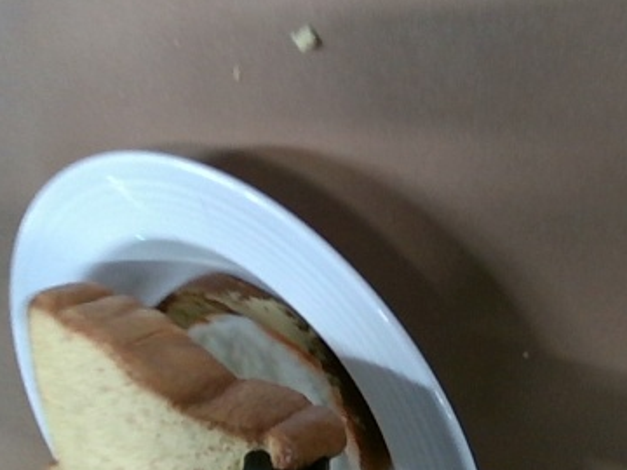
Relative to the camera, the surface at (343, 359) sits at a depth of 7.5 in.
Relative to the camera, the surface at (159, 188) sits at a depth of 8.1 in.
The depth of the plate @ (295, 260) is 7.3 in.
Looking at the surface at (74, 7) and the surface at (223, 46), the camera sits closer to the surface at (223, 46).
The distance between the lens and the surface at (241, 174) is 9.0 in.
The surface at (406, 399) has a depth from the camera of 7.0 in.
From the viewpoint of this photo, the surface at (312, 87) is 7.9 in away.
